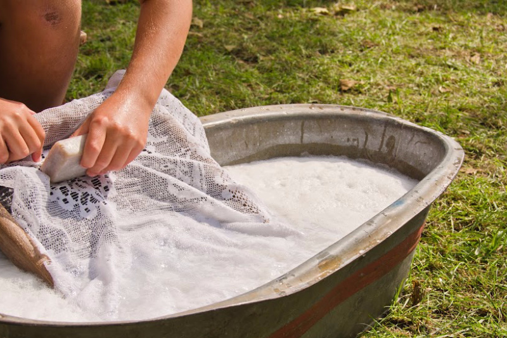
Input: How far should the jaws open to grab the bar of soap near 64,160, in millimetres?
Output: about 55 millimetres
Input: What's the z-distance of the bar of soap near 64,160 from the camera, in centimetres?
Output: about 121.2 centimetres
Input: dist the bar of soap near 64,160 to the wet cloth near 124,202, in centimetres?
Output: about 15.3 centimetres
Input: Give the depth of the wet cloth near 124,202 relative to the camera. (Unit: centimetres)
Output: about 134.3 centimetres
